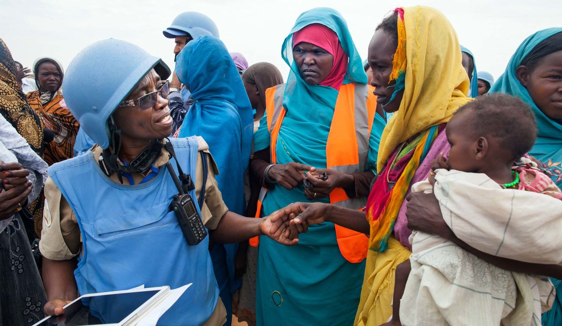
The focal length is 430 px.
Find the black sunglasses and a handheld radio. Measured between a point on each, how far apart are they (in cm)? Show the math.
Black sunglasses: at (148, 98), depth ~ 106.2 cm
Handheld radio: at (186, 205), depth ~ 106.2 cm
Offset across the image ~ 28.1 cm
Depth offset = 106.2 - 106.2 = 0.0 cm
Total distance = sqrt(offset across the image**2 + depth offset**2) = sqrt(28.1**2 + 0.0**2) = 28.1 cm
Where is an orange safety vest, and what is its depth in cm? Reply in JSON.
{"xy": [337, 152], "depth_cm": 149.0}
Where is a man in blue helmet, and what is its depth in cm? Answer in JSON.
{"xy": [181, 38], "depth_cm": 241.1}
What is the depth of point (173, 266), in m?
1.05
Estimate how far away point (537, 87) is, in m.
1.14
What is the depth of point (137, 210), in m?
1.03
